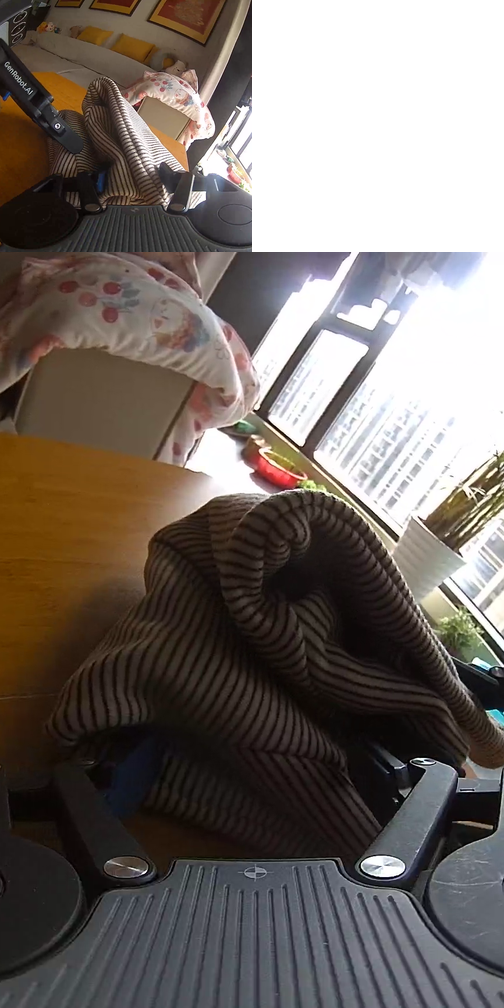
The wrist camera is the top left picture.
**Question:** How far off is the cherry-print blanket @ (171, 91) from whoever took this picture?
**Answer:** Along the camera's viewing axis, the cherry-print blanket @ (171, 91) is 60.1 centimetres out.

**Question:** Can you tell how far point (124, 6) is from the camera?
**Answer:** The distance from the camera to point (124, 6) is 135.1 centimetres.

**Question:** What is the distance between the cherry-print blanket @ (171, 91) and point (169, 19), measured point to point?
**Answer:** Straight-line distance, the cherry-print blanket @ (171, 91) to point (169, 19): 122.7 centimetres.

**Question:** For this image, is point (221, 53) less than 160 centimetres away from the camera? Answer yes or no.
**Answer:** yes

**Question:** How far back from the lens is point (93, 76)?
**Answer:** From the viewpoint of this photo, point (93, 76) is 107.8 centimetres away.

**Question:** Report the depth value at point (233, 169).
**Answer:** The distance between the lens and point (233, 169) is 194.3 centimetres.

